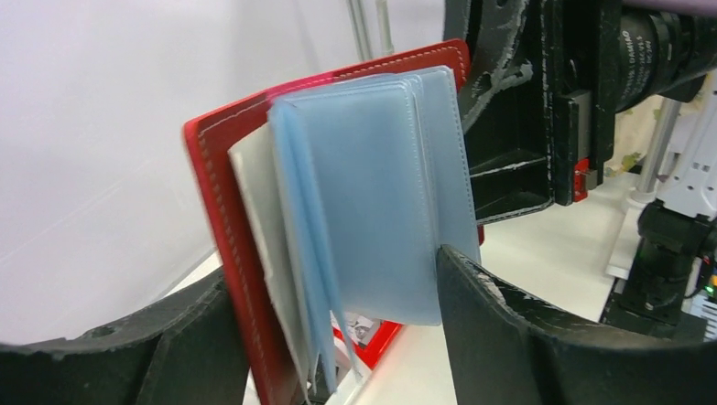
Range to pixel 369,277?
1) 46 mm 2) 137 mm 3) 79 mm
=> 2)
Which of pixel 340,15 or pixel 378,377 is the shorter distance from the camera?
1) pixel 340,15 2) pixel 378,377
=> 2)
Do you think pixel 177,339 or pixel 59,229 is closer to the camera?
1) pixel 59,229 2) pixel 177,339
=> 2)
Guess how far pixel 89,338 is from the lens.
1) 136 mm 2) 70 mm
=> 2)
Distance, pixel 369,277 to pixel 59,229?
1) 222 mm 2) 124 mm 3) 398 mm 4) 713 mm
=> 4)
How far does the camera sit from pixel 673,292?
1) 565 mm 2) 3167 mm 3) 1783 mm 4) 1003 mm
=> 1)
